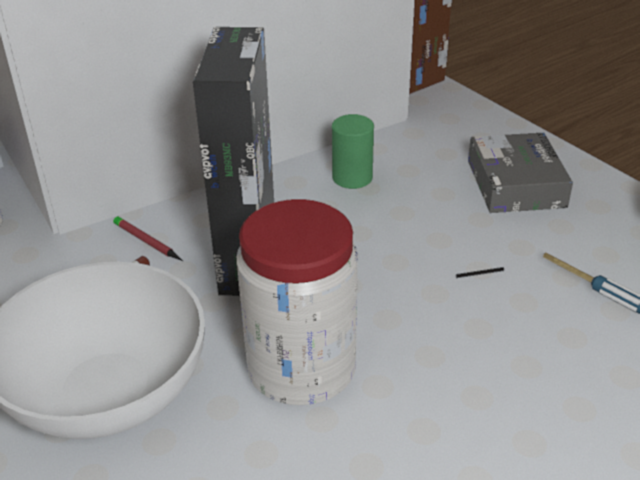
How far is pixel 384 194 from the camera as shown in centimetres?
76.8

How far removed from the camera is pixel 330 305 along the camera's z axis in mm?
520

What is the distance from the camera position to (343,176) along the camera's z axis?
2.521ft

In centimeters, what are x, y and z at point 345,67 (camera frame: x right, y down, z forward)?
(2.4, -16.1, 79.3)

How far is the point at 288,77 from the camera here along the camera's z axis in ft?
2.510

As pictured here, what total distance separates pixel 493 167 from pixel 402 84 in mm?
148

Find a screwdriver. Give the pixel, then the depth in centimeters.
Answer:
[604, 286], 64.9 centimeters

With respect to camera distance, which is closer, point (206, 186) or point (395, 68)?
point (206, 186)

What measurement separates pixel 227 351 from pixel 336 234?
0.490 feet

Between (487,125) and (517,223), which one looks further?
(487,125)

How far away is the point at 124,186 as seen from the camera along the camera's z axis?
0.737m

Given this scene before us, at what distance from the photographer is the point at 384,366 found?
60.3cm

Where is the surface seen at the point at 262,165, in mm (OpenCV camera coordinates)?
(-42, -55, 624)

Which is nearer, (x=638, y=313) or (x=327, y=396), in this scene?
(x=327, y=396)

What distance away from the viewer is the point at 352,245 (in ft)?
1.720

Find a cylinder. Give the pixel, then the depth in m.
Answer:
(352, 151), 0.750 m

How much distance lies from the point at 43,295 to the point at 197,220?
174 millimetres

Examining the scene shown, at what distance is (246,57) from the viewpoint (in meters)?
0.574

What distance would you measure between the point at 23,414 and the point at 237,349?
0.164 m
